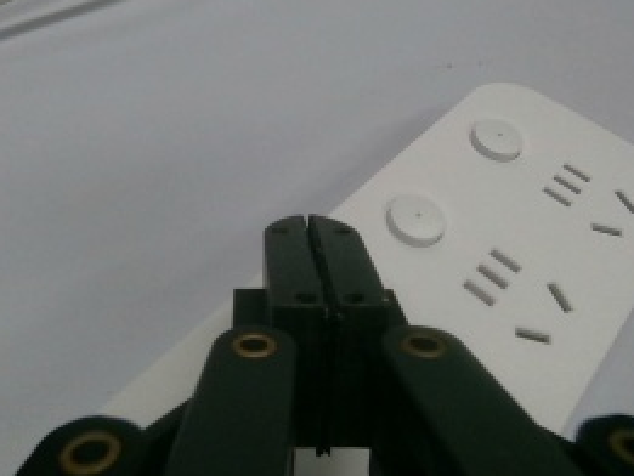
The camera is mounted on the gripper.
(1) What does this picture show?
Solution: A closed black gripper is held over a white power strip with round buttons and slotted sockets, lying on a pale surface.
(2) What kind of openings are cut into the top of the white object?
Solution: Narrow straight slots
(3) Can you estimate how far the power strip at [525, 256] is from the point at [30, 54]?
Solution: 18.9 cm
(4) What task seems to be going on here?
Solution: Possibly pressing a power strip button
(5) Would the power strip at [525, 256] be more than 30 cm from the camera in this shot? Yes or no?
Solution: No
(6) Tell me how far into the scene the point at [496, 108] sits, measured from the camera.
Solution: 16.6 cm
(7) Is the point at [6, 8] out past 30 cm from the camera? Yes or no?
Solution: No
